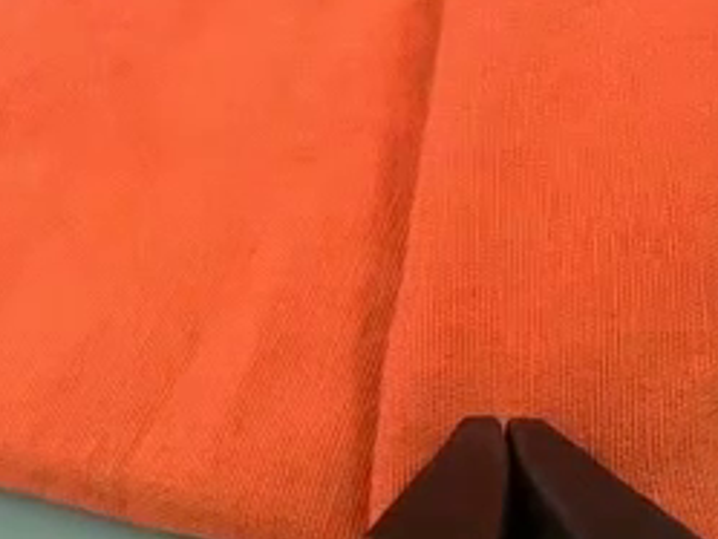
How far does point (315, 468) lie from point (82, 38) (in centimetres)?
9.1

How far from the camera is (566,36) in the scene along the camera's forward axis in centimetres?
14.2

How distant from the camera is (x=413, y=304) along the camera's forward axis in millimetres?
126

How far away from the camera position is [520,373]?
0.387 feet

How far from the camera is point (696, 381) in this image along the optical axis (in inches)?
4.49

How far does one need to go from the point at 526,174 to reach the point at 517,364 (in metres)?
0.03

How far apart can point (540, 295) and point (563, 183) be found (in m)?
0.02

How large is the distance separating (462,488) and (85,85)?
10.8 cm

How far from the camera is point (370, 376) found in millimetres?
124

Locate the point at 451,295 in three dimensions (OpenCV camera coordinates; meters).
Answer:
(0.013, 0.004, 0.125)

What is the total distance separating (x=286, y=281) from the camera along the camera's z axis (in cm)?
13.5

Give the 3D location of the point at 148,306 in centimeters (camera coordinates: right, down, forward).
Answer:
(-3.0, 0.6, 13.8)

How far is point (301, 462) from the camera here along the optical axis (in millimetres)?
120

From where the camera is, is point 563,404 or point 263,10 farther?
point 263,10

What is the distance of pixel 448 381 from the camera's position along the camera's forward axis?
0.391 ft

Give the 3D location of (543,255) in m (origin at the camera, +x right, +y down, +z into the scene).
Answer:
(0.025, -0.002, 0.125)

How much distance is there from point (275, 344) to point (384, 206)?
2.6 centimetres

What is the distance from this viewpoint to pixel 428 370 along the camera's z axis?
120mm

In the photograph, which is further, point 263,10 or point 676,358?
point 263,10

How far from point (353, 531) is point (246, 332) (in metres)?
0.03
